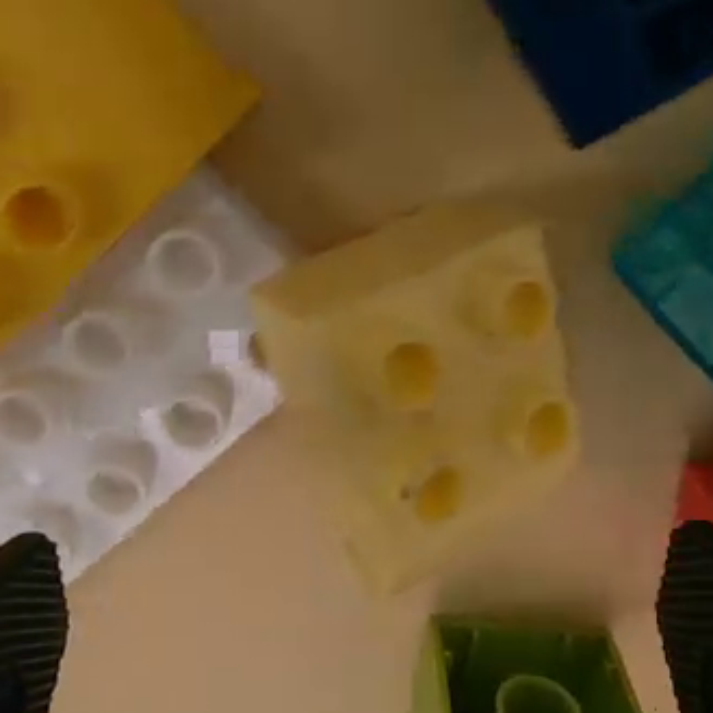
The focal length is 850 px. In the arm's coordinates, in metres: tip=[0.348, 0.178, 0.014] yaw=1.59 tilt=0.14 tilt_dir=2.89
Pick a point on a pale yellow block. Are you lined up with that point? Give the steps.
Pale yellow block: pixel (412, 393)
Spot straight below the gripper: (361, 513)
Error right in the image ~ 0.007 m
Error up in the image ~ 0.016 m
Image right, in the arm's axes = (cos(yaw), sin(yaw)) = (cos(1.59), sin(1.59)) = (-0.019, 1.000)
Image up, in the arm's axes = (-sin(yaw), cos(yaw)) = (-1.000, -0.019)
Move = error right * image right + error up * image up = 0.007 * (-0.019, 1.000) + 0.016 * (-1.000, -0.019) = (-0.016, 0.007) m
New position = tip + move = (0.348, 0.178) + (-0.016, 0.007) = (0.332, 0.185) m
Distance to move = sqrt((-0.016)**2 + 0.007**2) = 0.017 m
Lined up (within 0.02 m)? 0.017 < 0.02, so yes
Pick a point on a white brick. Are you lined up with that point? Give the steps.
White brick: pixel (63, 415)
Spot straight below the gripper: (361, 513)
Error right in the image ~ -0.042 m
Error up in the image ~ 0.005 m
Image right, in the arm's axes = (cos(yaw), sin(yaw)) = (cos(1.59), sin(1.59)) = (-0.019, 1.000)
Image up, in the arm's axes = (-sin(yaw), cos(yaw)) = (-1.000, -0.019)
Move = error right * image right + error up * image up = -0.042 * (-0.019, 1.000) + 0.005 * (-1.000, -0.019) = (-0.004, -0.042) m
New position = tip + move = (0.348, 0.178) + (-0.004, -0.042) = (0.344, 0.136) m
Distance to move = sqrt((-0.004)**2 + (-0.042)**2) = 0.042 m
Lined up (within 0.02 m)? 0.042 >= 0.02, so no
